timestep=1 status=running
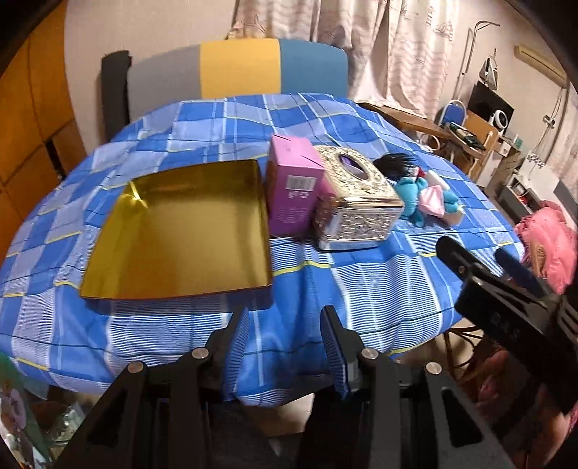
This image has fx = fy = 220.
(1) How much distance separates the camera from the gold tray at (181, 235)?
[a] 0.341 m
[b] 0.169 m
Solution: a
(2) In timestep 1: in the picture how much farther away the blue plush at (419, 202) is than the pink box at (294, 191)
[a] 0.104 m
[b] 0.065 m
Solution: a
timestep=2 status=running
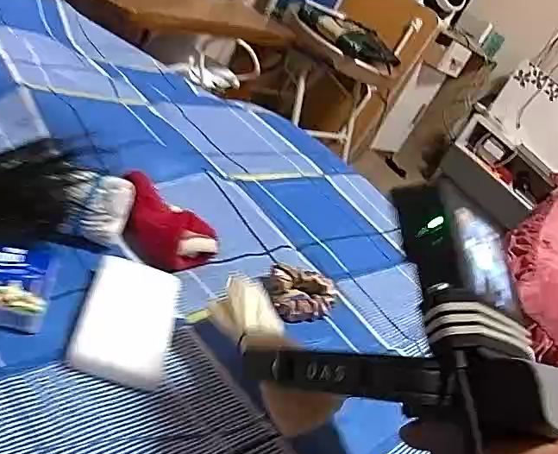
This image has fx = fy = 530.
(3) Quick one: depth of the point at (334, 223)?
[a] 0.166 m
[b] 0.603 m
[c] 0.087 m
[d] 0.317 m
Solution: b
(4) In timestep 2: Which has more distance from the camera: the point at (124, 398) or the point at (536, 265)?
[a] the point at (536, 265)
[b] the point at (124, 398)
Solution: a
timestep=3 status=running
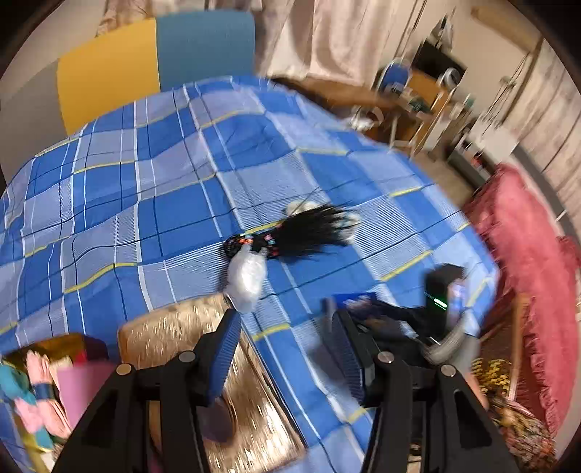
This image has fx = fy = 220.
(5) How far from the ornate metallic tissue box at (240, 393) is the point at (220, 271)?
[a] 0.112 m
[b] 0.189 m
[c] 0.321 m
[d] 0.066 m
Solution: b
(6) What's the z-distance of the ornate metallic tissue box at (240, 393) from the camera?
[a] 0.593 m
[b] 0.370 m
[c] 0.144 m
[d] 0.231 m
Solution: c
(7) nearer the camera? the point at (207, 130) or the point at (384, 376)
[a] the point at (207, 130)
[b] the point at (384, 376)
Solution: b
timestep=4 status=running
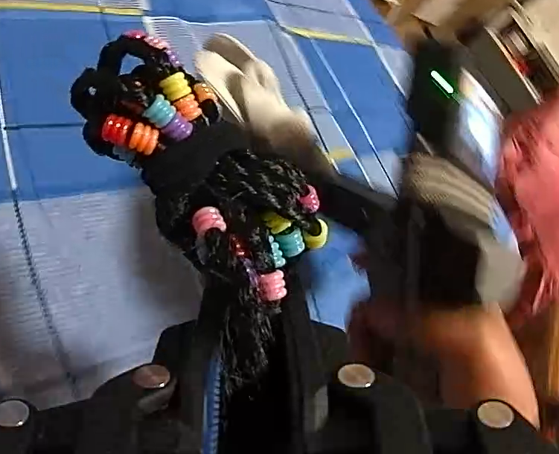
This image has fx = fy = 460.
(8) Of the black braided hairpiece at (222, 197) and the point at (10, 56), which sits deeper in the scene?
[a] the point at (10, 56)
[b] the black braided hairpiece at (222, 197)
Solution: a
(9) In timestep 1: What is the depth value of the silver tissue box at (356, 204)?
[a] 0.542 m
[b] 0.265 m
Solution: b
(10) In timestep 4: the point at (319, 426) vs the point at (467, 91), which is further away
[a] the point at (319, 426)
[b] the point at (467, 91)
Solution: b
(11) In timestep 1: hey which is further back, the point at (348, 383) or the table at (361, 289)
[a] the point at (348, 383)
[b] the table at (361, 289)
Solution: b
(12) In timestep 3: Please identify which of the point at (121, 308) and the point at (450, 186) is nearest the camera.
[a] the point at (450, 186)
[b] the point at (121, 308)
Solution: b
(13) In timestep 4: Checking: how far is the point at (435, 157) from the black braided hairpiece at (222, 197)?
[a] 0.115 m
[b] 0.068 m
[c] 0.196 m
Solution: a
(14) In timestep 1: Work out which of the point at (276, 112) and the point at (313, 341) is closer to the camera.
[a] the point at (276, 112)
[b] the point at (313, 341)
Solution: b
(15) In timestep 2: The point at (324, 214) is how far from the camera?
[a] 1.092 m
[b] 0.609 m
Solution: b
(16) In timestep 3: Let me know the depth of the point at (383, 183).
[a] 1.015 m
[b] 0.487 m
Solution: b
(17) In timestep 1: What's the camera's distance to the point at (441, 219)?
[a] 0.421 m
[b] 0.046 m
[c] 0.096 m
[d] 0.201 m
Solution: a
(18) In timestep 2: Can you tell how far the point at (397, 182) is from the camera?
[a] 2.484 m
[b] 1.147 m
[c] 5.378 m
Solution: a
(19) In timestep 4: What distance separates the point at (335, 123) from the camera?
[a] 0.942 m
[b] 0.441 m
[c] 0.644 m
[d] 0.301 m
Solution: b
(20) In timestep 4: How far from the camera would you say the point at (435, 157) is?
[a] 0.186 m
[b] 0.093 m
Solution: a
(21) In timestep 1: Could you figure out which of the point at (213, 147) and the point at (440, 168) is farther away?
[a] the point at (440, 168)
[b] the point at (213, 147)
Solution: a
